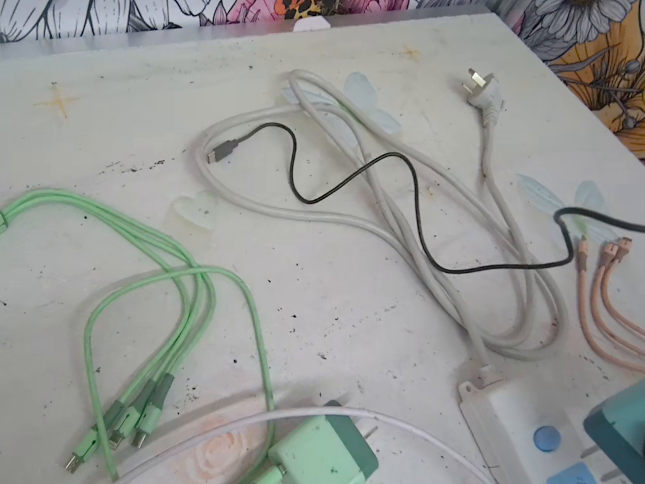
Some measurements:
Q1. How distant is the mint green charger @ 322,461 from point 298,324, in centimetres?
A1. Estimated: 8.8 cm.

Q2. farther from camera: the mint green charger @ 322,461 or point 551,94?
A2. point 551,94

Q3. When you look at this photo, can you tell me which of the two, the white power strip @ 515,421 or point 219,132, is positioned farther away from the camera that took it?
A3. Point 219,132 is more distant.

Q4. Between point 551,94 and the white power strip @ 515,421, what's the distance, in centimetres?
A4. That's roughly 43.3 cm.

Q5. Need depth of point 298,324 from the camera. In centimetres, please.
A5. Its depth is about 28.3 cm.

Q6. Looking at this photo, what's the depth of point 42,272, in centimetres?
A6. That's 23.7 cm.

Q7. From this vantage point, how far off is point 604,315, in centimetres?
A7. Approximately 39.6 cm.

Q8. By how much does the camera's distance to point 595,376 exceed its distance to point 67,204, in centimetres?
A8. Roughly 8.9 cm.

